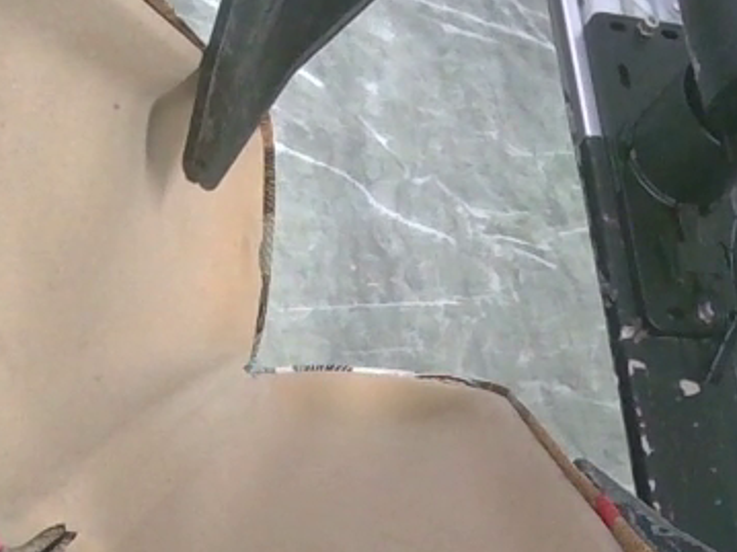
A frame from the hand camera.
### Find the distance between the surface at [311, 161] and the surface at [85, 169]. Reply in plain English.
The segment joining the surface at [311, 161] and the surface at [85, 169] has a length of 0.333m.

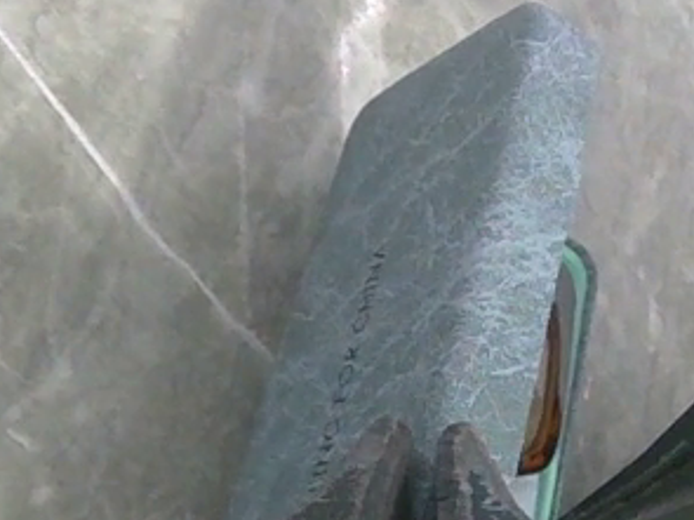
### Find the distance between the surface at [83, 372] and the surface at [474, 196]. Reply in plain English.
The segment joining the surface at [83, 372] and the surface at [474, 196] has a length of 0.089m.

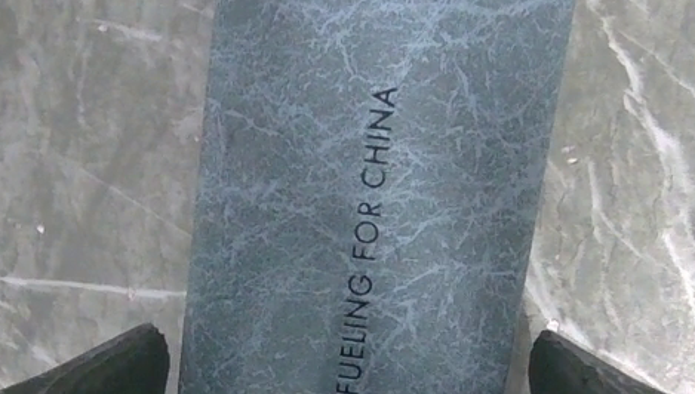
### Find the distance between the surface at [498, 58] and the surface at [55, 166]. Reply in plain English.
The segment joining the surface at [498, 58] and the surface at [55, 166] has a length of 0.114m.

